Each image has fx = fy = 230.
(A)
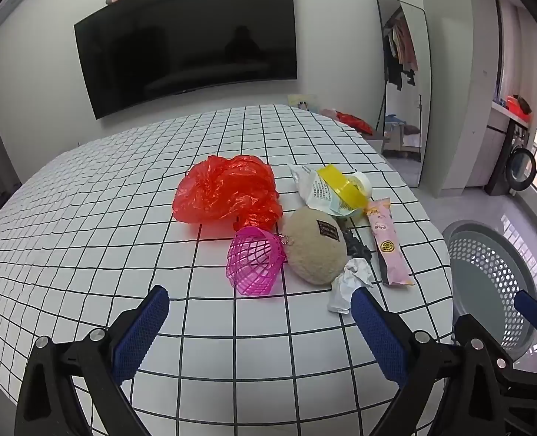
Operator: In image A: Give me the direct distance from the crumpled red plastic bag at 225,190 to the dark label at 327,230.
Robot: Around 4.3 inches.
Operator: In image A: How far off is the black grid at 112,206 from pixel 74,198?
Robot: Around 6.2 inches.
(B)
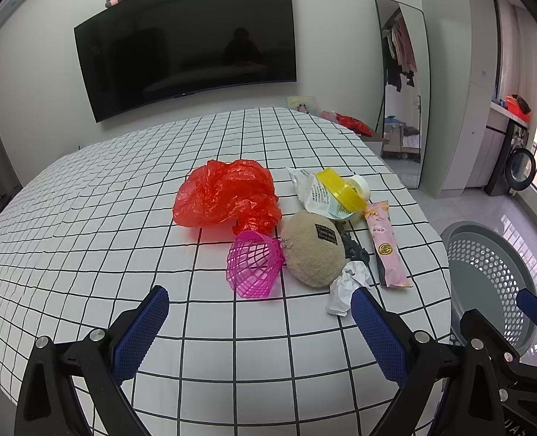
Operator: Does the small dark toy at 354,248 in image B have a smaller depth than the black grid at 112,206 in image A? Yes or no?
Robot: Yes.
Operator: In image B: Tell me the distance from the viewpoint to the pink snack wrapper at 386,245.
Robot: Around 8.3 inches.
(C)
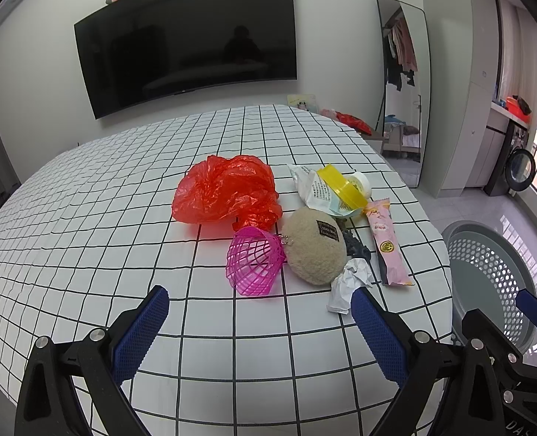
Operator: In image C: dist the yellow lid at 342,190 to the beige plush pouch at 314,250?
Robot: Around 3.5 inches.
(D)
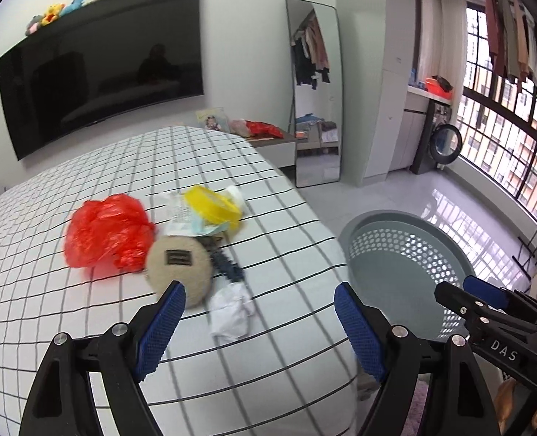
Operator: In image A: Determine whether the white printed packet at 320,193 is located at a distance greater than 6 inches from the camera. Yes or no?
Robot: Yes.
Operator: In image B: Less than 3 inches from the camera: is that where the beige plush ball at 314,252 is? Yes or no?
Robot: No.
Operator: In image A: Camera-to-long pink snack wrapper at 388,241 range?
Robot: Around 8.2 inches.
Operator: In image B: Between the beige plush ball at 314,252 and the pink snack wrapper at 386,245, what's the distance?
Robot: Around 3.5 inches.
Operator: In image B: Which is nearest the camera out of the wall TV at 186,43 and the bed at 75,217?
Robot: The bed.
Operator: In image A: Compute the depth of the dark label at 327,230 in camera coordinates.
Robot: Around 7.6 inches.
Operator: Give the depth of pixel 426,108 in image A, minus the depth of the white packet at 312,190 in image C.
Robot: 38.4 inches.
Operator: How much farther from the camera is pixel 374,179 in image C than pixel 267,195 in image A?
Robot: 3.4 inches.
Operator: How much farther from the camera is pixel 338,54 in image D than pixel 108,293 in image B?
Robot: 43.5 inches.
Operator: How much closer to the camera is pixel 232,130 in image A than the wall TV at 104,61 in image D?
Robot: 11.2 inches.
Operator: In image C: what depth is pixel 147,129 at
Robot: Around 24.3 inches.
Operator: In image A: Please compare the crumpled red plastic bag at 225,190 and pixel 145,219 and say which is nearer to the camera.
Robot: The crumpled red plastic bag at 225,190.
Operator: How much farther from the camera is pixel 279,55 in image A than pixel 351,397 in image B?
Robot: 38.2 inches.
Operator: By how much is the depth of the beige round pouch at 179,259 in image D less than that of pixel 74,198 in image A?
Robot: 6.6 inches.
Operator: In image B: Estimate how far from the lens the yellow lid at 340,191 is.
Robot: Around 9.4 inches.
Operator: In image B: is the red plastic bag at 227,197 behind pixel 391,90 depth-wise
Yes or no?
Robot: No.
